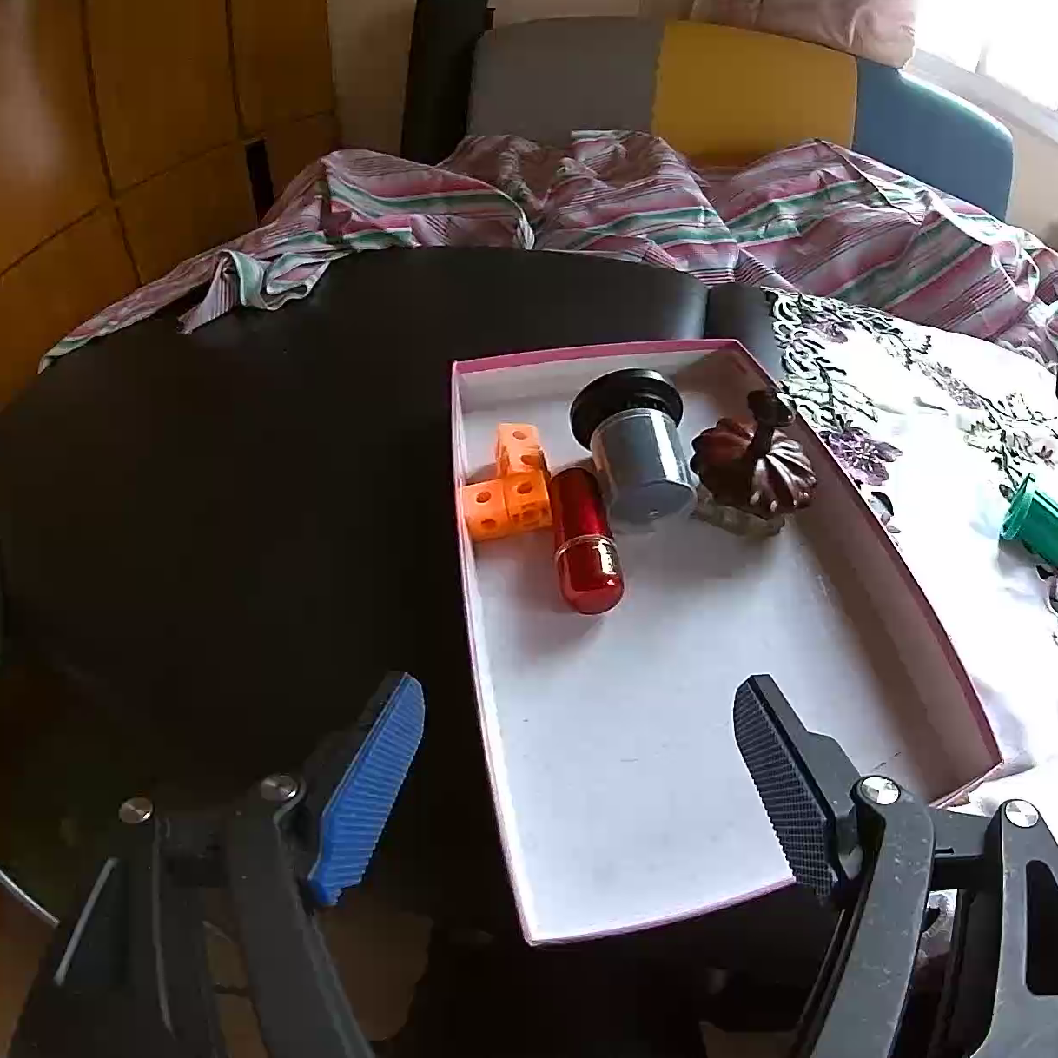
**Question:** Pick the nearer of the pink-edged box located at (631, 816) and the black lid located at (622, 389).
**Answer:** The pink-edged box is closer to the camera.

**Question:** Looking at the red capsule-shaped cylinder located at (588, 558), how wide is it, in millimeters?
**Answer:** I'd put it at 25 mm.

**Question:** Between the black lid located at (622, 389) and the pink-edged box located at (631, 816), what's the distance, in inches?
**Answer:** I'd say 7.5 in.

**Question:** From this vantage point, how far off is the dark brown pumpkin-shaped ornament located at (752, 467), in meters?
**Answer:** The depth is 0.241 m.

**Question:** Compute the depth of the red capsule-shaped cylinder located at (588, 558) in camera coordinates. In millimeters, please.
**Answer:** Its depth is about 223 mm.

